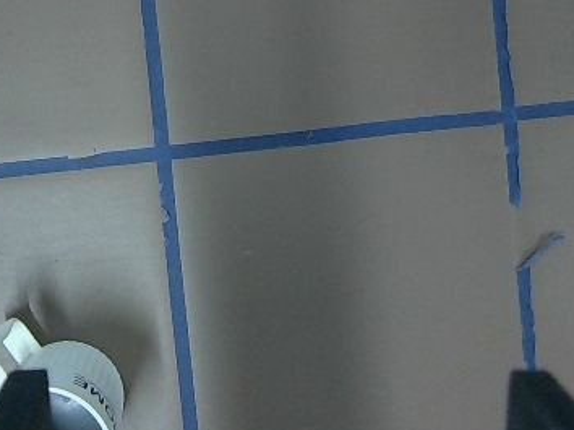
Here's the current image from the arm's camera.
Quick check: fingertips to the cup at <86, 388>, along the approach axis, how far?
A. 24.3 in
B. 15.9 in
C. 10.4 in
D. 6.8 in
C. 10.4 in
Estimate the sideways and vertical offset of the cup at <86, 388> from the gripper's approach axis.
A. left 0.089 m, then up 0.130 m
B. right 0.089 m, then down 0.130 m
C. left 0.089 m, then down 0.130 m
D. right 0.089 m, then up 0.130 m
C. left 0.089 m, then down 0.130 m
